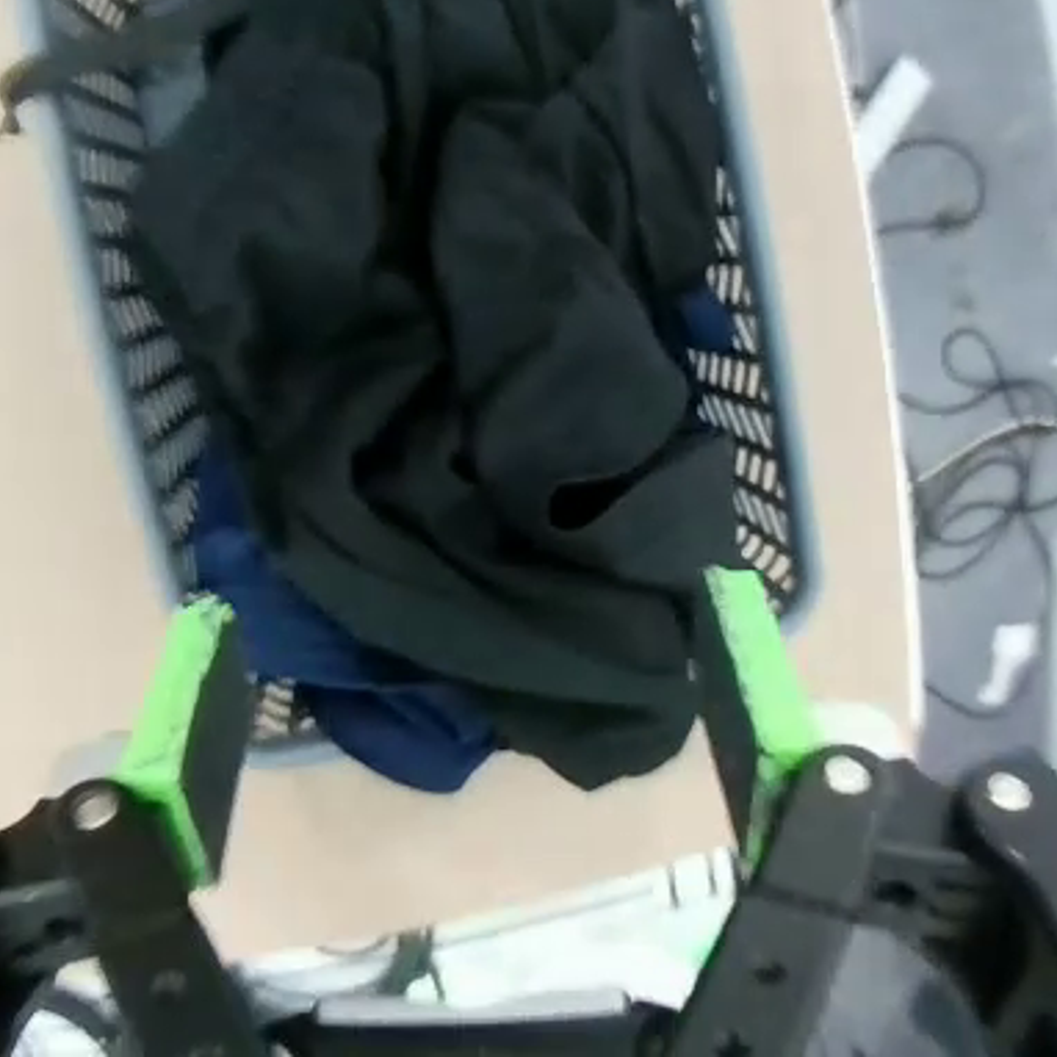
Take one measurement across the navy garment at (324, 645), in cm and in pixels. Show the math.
Real size ≈ 12.5 cm
Edges: (197, 517), (462, 784)
Apparent size = √((462 - 197)² + (784 - 517)²) = 376 px
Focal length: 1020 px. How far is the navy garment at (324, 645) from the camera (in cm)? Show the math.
Depth = focal length · real size / apparent size = 1020 · 12.5 / 376 = 33.9 cm
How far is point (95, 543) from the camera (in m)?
0.433
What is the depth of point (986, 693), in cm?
157.1
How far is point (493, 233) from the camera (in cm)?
27.5
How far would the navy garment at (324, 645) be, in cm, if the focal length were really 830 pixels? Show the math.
Depth = focal length · real size / apparent size = 830 · 12.5 / 376 = 27.6 cm
